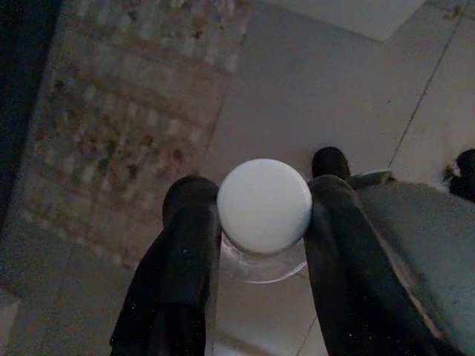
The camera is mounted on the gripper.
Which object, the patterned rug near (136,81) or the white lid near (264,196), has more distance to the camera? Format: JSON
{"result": "patterned rug"}
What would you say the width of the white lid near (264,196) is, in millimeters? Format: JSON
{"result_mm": 27}
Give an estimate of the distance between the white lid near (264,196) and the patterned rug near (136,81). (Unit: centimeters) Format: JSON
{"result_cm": 63.0}
